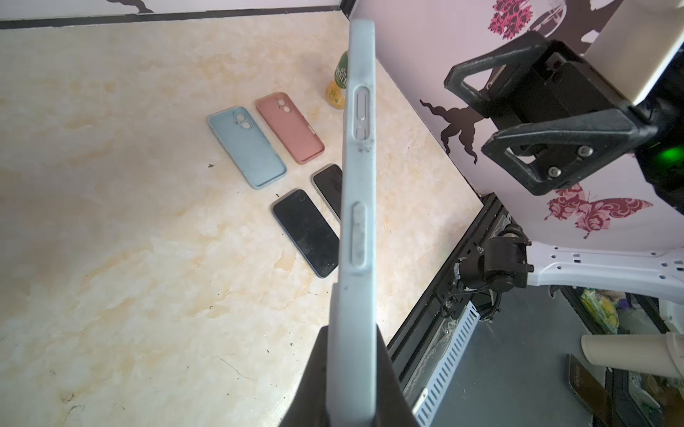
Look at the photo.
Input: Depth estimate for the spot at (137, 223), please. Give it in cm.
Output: roughly 32.6 cm
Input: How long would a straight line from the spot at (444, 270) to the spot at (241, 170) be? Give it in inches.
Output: roughly 18.3 in
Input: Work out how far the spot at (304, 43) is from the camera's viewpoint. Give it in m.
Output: roughly 0.608 m
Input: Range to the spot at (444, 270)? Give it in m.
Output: roughly 0.542 m
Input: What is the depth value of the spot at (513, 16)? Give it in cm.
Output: roughly 55.0 cm
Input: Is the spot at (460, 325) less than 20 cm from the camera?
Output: no
